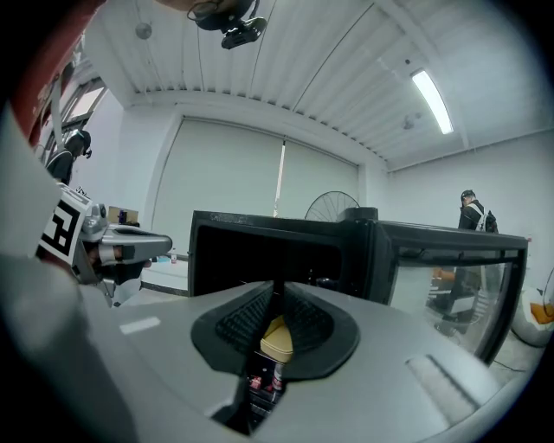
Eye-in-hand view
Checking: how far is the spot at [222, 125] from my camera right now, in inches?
66.8 in
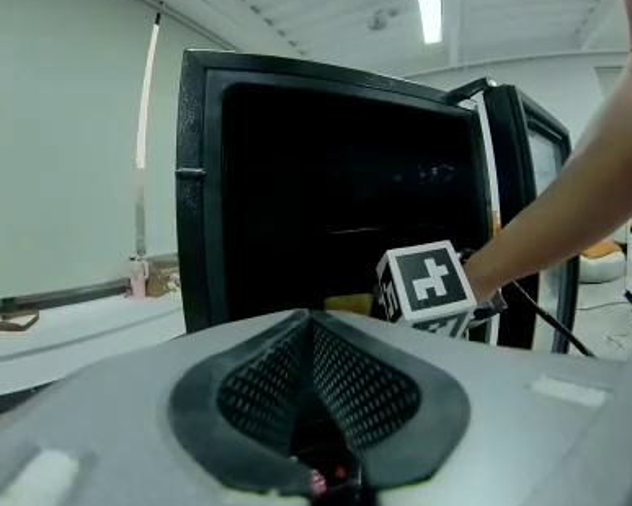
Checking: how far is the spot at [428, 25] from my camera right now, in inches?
58.6 in
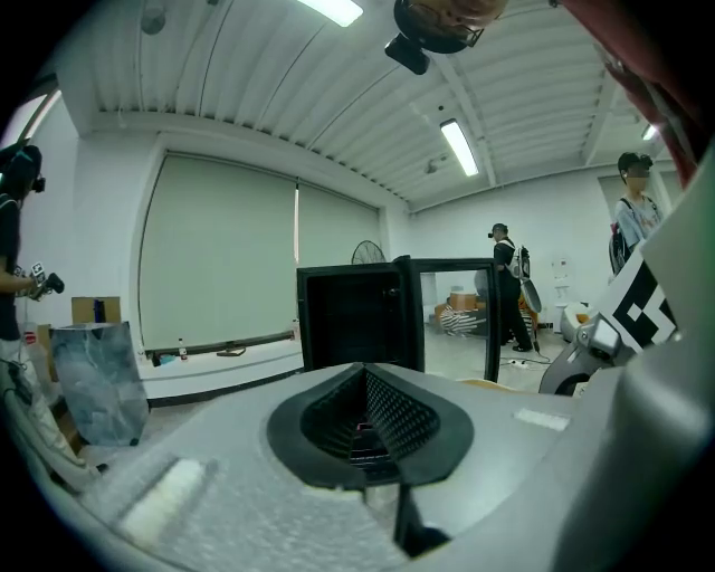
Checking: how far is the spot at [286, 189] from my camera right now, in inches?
78.1 in
